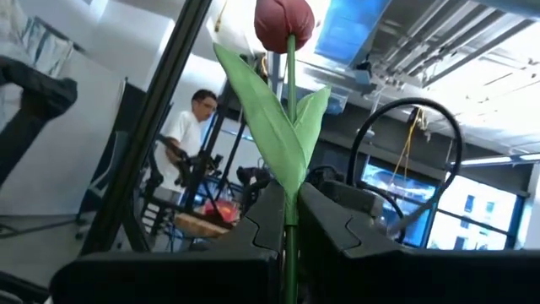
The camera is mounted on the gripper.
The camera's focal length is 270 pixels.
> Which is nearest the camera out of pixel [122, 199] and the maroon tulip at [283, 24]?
maroon tulip at [283, 24]
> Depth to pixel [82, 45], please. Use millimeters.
3099
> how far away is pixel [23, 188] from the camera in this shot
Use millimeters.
2593
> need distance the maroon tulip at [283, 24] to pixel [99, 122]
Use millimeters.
3629
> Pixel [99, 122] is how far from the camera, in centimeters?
316.3
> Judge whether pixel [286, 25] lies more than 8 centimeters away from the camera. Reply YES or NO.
YES
